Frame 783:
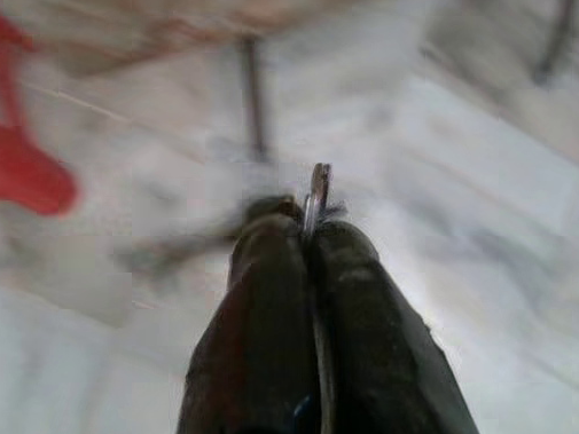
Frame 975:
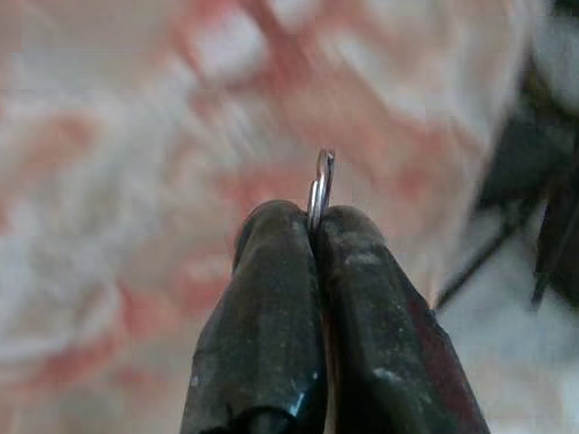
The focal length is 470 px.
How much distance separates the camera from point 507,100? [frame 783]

77 cm.

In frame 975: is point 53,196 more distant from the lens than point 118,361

No.

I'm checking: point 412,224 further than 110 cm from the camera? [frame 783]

No.

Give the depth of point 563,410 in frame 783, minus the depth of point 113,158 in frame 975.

48 cm.

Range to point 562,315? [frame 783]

68 cm.

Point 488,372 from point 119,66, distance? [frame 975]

99 cm.

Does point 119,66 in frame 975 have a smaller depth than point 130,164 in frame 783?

Yes.

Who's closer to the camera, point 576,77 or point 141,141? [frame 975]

Point 141,141.

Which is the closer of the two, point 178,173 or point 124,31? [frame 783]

Point 124,31.

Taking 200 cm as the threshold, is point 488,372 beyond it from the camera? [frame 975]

No.

